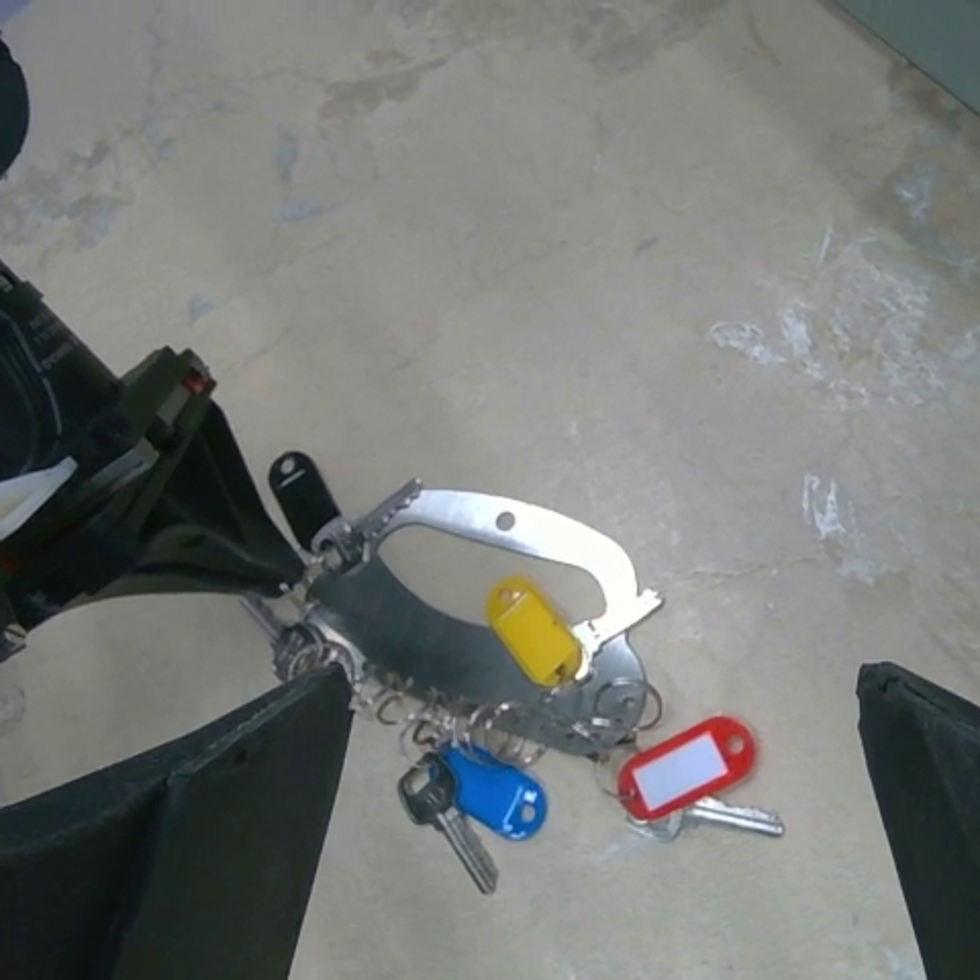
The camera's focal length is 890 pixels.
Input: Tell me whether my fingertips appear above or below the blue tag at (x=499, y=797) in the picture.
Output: Above.
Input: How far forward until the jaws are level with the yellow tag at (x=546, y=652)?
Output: Approx. 3.9 in.
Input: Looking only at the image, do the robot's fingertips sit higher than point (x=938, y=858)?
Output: Yes.
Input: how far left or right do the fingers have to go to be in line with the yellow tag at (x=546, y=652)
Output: Left 0.9 in.
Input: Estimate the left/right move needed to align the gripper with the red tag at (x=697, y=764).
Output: Right 1.2 in.
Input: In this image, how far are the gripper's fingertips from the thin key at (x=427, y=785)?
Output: Approx. 7.9 in.
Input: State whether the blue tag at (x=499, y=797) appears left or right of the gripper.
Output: Left.
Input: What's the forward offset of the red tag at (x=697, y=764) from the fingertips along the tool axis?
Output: Approx. 2.2 in.
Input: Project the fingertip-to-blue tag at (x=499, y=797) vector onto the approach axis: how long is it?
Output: Approx. 2.2 in.
